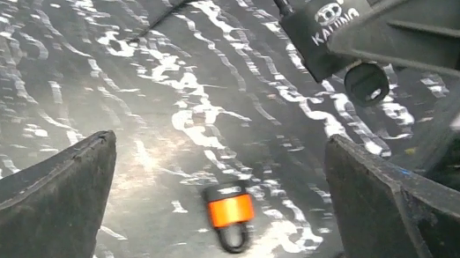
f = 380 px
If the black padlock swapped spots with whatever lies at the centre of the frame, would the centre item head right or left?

Right

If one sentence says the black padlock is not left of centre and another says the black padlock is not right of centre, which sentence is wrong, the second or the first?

The second

